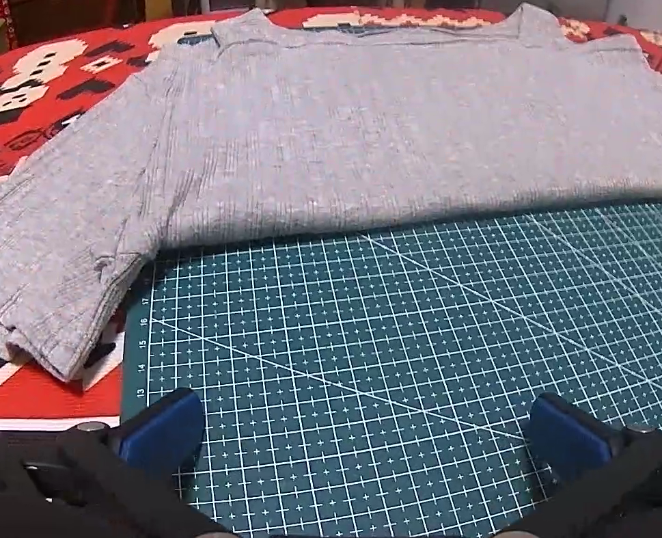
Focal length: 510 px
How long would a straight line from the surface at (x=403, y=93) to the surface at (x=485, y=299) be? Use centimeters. 14.9 centimeters.
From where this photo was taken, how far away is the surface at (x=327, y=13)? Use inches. 16.2 inches.
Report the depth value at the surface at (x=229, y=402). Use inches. 6.3 inches.
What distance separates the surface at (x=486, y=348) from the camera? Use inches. 6.9 inches.
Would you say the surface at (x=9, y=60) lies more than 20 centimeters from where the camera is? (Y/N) Y.
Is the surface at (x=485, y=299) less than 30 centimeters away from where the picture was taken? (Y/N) Y.
